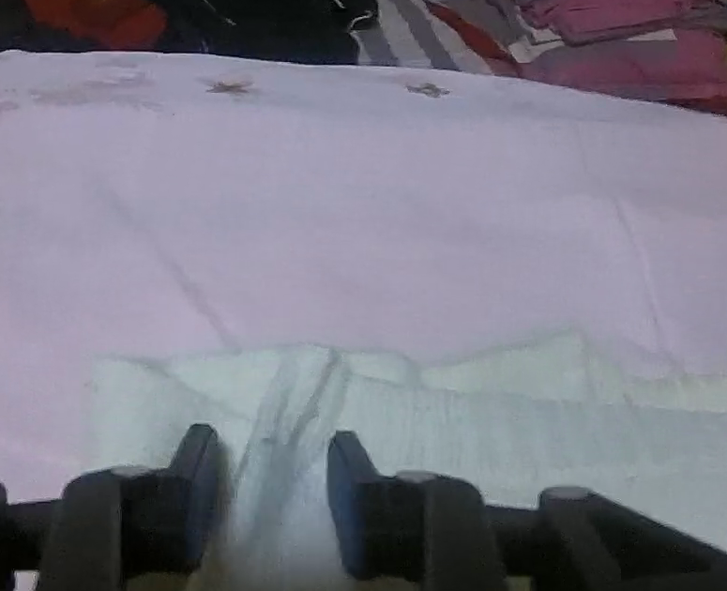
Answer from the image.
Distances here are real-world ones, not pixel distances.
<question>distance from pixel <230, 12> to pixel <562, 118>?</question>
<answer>30.5 inches</answer>
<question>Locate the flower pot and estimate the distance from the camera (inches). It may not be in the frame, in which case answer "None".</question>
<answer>None</answer>
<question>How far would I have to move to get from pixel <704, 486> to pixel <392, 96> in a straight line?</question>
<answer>9.6 inches</answer>
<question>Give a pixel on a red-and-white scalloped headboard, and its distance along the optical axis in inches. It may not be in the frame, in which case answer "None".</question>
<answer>None</answer>
